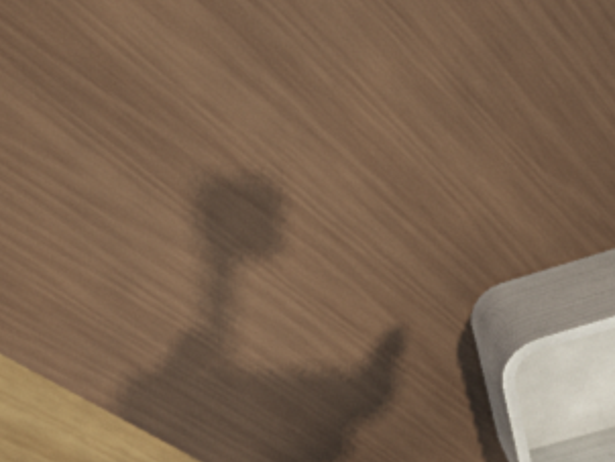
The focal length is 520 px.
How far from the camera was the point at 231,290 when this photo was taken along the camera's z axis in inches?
10.51

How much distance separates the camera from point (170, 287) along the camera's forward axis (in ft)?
0.879

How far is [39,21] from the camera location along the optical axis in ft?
0.767

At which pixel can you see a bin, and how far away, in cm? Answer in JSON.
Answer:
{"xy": [603, 379], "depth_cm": 27.4}

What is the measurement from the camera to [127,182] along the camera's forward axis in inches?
9.92

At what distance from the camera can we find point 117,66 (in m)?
0.237

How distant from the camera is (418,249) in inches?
10.10
